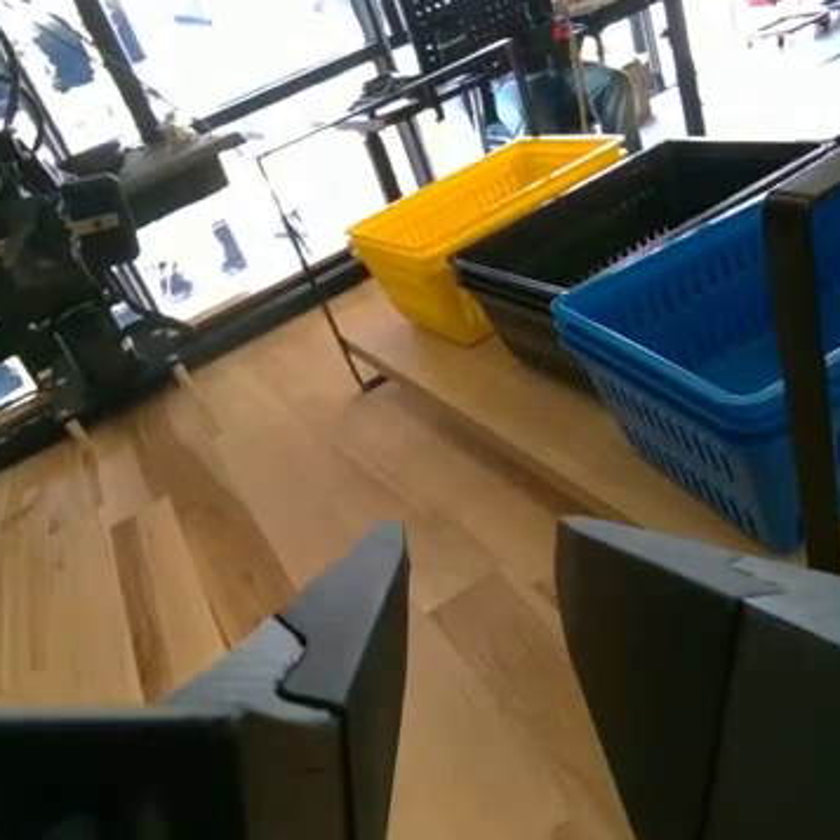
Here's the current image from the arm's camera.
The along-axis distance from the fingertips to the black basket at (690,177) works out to 35.3 centimetres.
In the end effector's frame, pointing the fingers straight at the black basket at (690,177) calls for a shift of 14.2 centimetres right and 3.2 centimetres up.
